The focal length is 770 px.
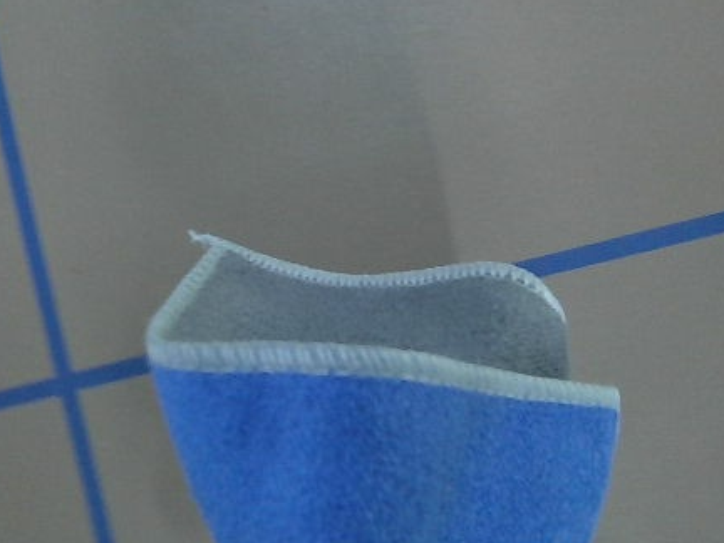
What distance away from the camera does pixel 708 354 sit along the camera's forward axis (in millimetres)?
388

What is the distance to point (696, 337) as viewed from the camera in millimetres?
389

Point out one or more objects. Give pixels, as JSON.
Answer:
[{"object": "towel", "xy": [387, 505]}]

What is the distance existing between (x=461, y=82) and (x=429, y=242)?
0.08m

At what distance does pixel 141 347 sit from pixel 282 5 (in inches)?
7.69

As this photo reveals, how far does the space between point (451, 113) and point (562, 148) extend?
5.7 cm

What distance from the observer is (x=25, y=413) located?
412 mm

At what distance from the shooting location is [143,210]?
0.41 meters

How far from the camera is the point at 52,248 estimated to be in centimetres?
41.0

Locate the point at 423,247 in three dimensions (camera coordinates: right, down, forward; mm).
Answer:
(31, -12, 397)

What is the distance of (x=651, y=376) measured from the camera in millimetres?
390

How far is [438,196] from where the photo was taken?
39.7cm

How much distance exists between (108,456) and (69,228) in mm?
125

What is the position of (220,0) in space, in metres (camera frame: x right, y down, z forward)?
(-0.075, -0.143, 0.403)

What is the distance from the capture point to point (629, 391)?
391 mm
